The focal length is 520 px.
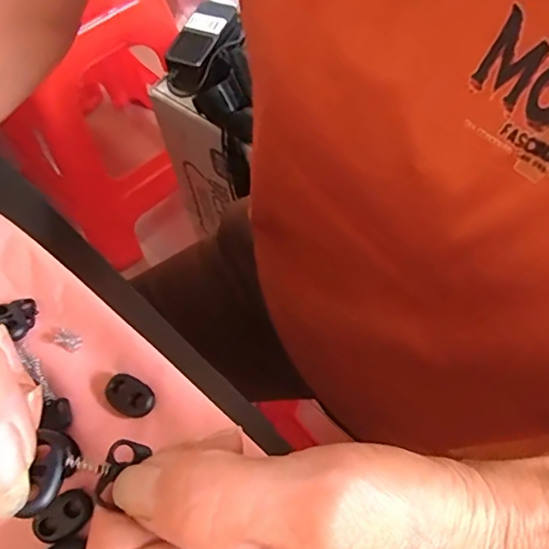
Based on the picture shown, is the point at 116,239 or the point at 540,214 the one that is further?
the point at 116,239

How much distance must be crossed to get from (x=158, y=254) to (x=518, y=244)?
107.4cm

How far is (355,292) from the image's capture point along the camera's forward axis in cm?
27.9

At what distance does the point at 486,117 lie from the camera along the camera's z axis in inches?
7.23

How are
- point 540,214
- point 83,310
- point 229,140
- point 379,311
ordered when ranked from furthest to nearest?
point 229,140 > point 379,311 > point 83,310 > point 540,214

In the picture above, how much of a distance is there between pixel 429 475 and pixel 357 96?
0.472 feet

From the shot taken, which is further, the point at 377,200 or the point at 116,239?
the point at 116,239

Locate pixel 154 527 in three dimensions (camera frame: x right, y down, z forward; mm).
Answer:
(-29, 61, 122)

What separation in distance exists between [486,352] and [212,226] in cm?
71.8

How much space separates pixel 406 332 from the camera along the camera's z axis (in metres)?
0.263

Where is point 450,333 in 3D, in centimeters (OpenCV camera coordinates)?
(8.1, 2.7, 23.9)

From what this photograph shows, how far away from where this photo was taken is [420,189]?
20.8 cm

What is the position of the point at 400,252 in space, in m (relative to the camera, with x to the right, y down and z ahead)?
(0.056, -0.009, 0.235)

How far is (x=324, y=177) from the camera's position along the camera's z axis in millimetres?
247

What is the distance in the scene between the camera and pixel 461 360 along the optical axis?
24.3 centimetres

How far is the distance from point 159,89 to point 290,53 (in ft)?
1.817

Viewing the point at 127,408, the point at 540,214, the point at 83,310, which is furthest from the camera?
the point at 83,310

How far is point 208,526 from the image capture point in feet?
0.366

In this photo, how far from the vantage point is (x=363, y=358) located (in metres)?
0.310

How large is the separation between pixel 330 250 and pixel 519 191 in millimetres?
112

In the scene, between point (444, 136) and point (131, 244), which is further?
point (131, 244)

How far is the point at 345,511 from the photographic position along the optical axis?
114mm

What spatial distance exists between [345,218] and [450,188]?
6.2cm
